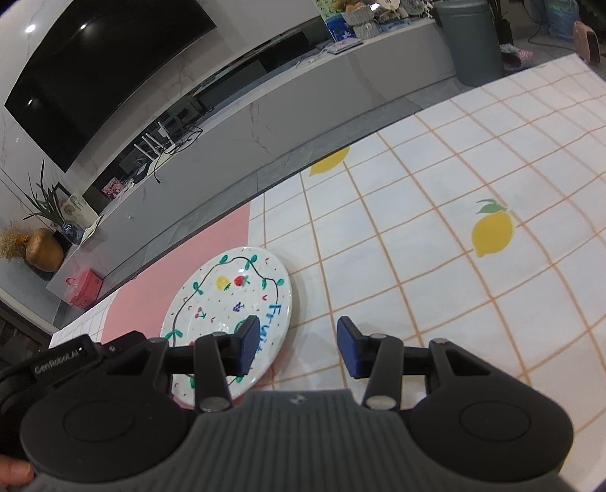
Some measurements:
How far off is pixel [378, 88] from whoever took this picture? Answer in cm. 106.2 cm
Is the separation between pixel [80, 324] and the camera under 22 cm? No
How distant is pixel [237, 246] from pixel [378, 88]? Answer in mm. 1136 mm
